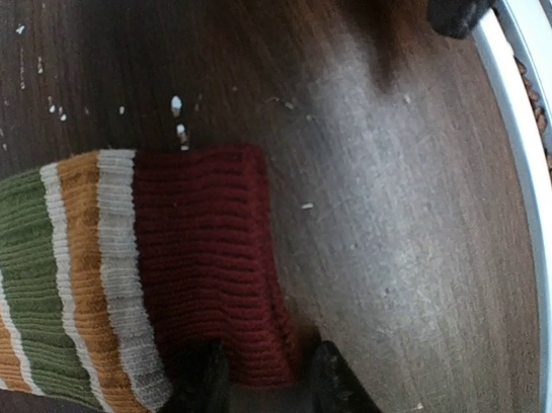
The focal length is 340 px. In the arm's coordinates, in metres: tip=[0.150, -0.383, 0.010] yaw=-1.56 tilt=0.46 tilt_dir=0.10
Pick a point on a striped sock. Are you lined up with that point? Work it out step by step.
Striped sock: at (88, 245)
Going straight down, the gripper lands at: (270, 357)
Error right in the image ≈ -0.049 m
Error up in the image ≈ 0.036 m
Image right, in the arm's axes = (cos(yaw), sin(yaw)) = (cos(-1.56), sin(-1.56)) = (0.011, -1.000)
Image up, in the arm's axes = (-sin(yaw), cos(yaw)) = (1.000, 0.011)
Move = error right × image right + error up × image up = -0.049 × (0.011, -1.000) + 0.036 × (1.000, 0.011) = (0.035, 0.049) m
New position = tip + move = (0.150, -0.383) + (0.035, 0.049) = (0.185, -0.334) m
Distance to move = √(0.035² + 0.049²) = 0.060 m
Lined up (within 0.02 m)? 0.060 ≥ 0.02, so no
